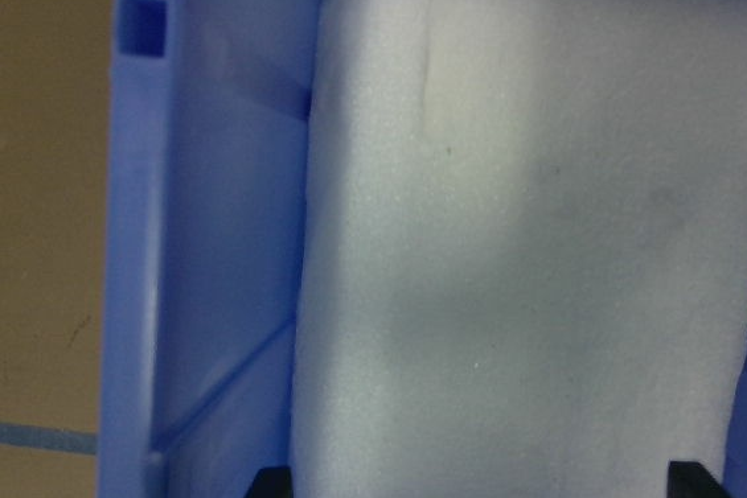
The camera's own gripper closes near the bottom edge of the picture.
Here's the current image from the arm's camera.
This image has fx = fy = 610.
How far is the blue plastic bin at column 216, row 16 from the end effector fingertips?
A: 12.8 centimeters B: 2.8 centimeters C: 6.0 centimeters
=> A
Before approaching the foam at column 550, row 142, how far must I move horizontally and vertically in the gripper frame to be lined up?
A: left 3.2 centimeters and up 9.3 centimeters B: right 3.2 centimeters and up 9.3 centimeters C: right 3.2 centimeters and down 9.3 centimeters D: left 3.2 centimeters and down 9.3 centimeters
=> B
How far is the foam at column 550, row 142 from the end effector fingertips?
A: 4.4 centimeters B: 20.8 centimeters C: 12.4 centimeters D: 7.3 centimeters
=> C
